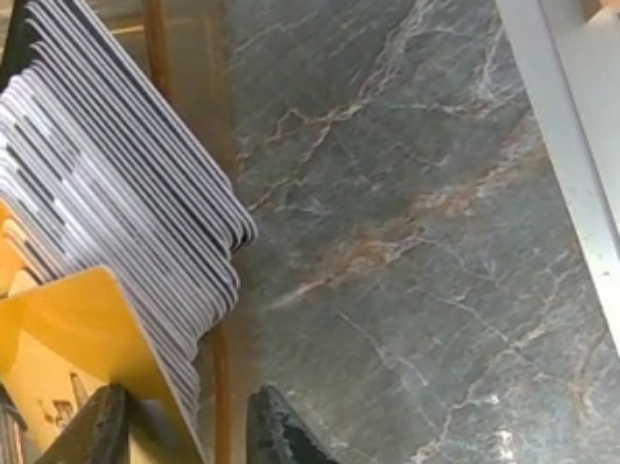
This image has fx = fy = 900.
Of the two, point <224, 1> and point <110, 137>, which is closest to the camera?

point <110, 137>

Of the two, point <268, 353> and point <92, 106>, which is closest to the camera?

point <92, 106>

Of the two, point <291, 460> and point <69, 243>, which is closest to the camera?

point <291, 460>

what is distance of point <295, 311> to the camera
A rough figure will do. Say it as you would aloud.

twenty-two centimetres

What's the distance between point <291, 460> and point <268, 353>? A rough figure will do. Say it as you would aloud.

eleven centimetres

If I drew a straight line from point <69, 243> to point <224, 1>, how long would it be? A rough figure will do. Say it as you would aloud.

nine centimetres

